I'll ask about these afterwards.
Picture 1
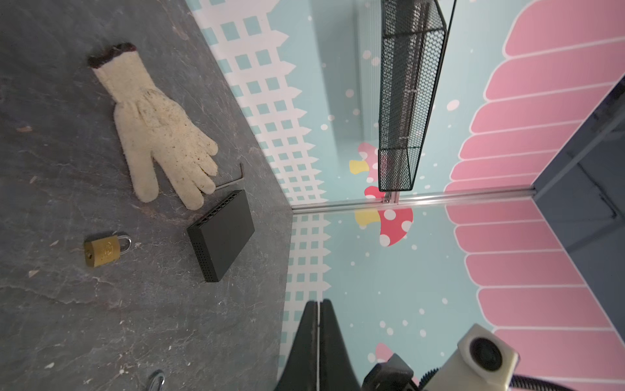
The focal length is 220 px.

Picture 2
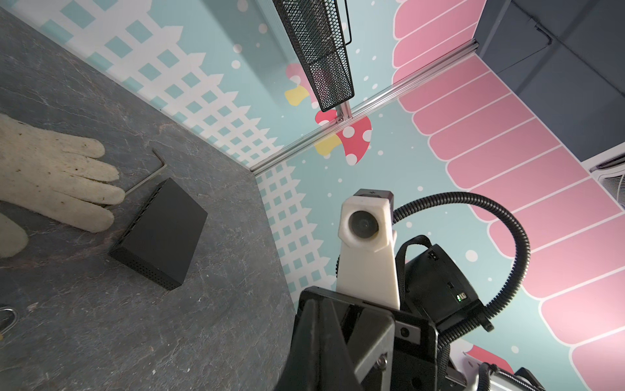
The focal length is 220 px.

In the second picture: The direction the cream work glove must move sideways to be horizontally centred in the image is right.
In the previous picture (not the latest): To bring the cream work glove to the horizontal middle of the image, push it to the right.
